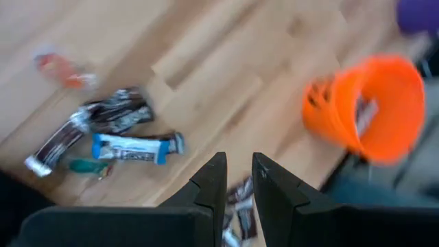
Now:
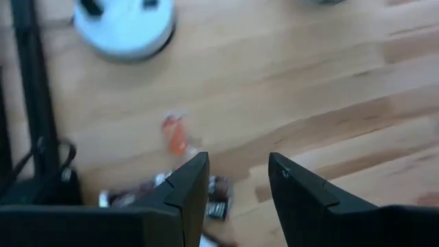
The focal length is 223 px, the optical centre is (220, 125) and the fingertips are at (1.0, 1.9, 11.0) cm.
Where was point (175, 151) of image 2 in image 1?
[71, 85]
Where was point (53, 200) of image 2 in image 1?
out of view
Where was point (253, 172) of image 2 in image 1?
[156, 69]
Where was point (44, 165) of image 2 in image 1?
out of view
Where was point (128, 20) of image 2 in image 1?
out of view
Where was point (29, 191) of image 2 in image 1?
out of view
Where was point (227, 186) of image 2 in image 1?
[140, 92]
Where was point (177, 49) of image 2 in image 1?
out of view
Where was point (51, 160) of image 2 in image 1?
out of view
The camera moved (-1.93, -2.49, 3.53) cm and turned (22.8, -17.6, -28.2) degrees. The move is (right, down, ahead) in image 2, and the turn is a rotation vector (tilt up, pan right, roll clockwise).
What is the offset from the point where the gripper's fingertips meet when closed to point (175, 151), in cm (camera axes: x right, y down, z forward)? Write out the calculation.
In image 1: (71, 85)
Lens distortion: small
With the camera's turn undone = (71, 85) rotated by (-22.8, 17.6, 28.2) degrees = (167, 131)
Parallax in y = 131 - 151 = -20 px
Pixels from centre = 131 - 125 = 6 px
Depth = (focal length * move down - pixels from centre * move ahead) / parallax = (223 * (-2.49) - 6 * 3.53) / (-20) = (-555.27 - 21.18) / (-20) = -576.45 / (-20) = 28.8 cm
Right of the camera: about -5.9 cm
Down from the camera: about 3.5 cm
From the fingertips = (right, down, depth) - fingertips = (-5.9, 3.5, 28.8) - (1.0, 1.9, 11.0) = (-6.9, 1.6, 17.8) cm
Would the fingertips close on that exact spot? no
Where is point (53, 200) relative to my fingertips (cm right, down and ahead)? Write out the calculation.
In image 1: out of view, so can't triangulate
Estimated depth: about 23.9 cm
Right of the camera: about -18.3 cm
Down from the camera: about 8.1 cm
From the fingertips = (right, down, depth) - fingertips = (-18.3, 8.1, 23.9) - (1.0, 1.9, 11.0) = (-19.3, 6.2, 12.9) cm
Would the fingertips close on that exact spot? no
